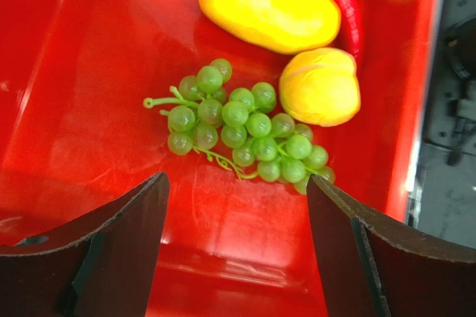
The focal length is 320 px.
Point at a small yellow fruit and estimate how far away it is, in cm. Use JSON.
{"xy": [319, 85], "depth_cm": 23.0}
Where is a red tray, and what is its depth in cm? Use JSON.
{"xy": [54, 74], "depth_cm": 24.5}
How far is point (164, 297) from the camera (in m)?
0.198
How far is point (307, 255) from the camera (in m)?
0.270
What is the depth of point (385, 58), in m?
0.250
